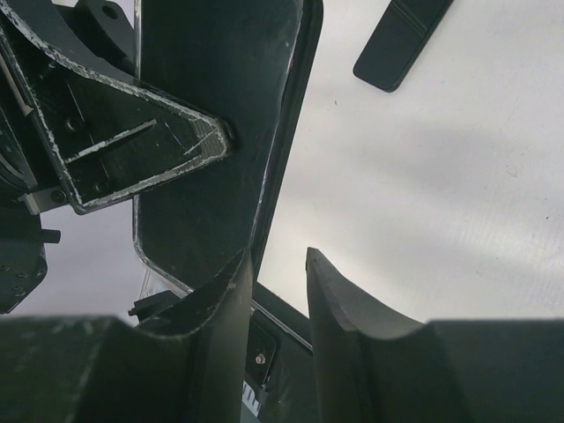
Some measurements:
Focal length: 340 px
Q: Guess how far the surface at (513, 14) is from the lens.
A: 31.4 cm
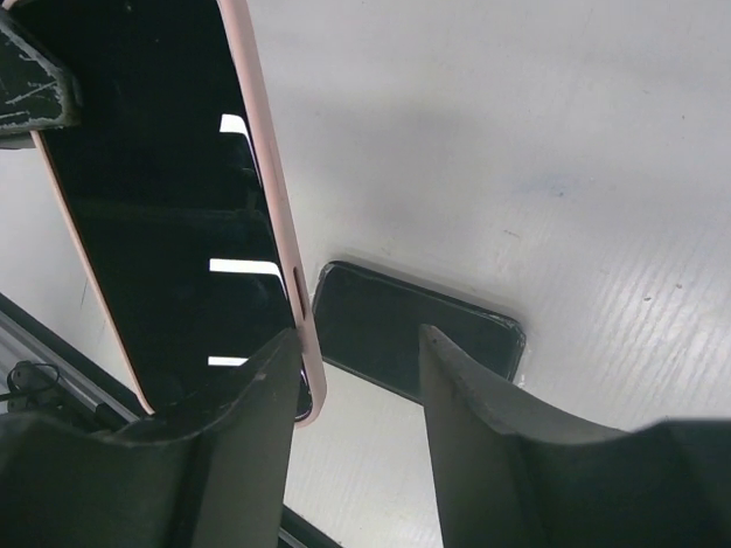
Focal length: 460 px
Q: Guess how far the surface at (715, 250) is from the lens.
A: 24.6 cm
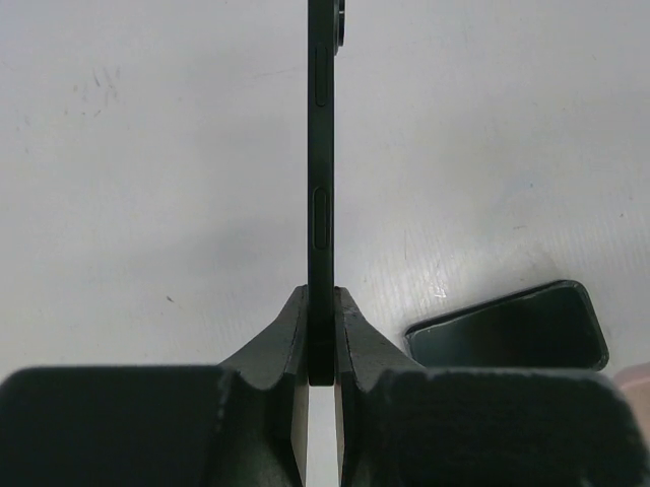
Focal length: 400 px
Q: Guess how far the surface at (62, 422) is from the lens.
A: 3.1 cm
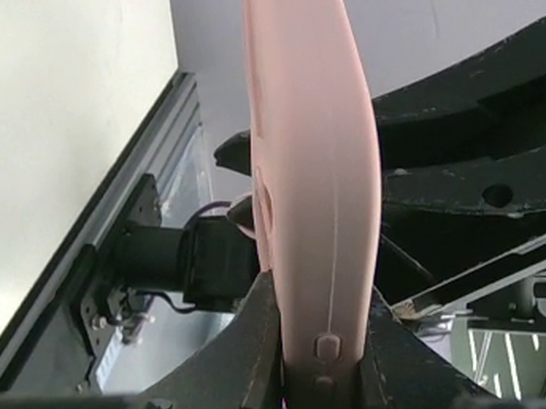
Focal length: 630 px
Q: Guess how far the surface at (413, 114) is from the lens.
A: 20.8 cm
